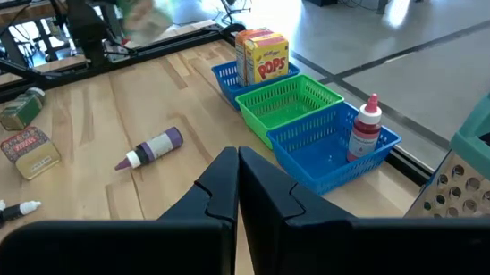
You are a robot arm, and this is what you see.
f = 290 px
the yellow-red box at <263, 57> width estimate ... 80 mm
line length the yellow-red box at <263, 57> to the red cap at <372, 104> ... 214 mm
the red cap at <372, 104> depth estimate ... 376 mm
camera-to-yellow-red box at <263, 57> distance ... 532 mm
